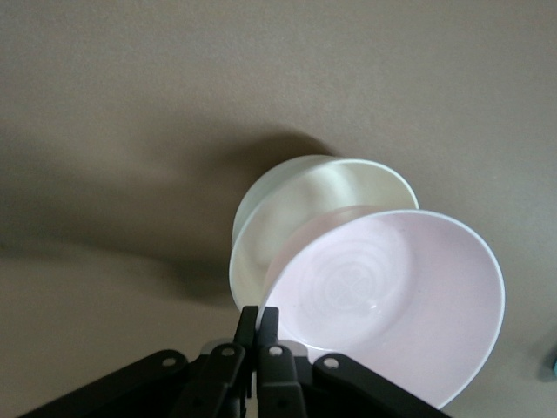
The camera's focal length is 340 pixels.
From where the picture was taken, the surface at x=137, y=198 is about 7.1 in away.
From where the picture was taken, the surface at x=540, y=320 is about 15.1 in away.
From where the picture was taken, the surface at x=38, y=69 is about 5.6 in away.
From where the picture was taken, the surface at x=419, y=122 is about 8.5 in away.
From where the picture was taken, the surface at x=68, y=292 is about 7.5 in away.
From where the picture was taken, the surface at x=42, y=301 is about 7.4 in away.
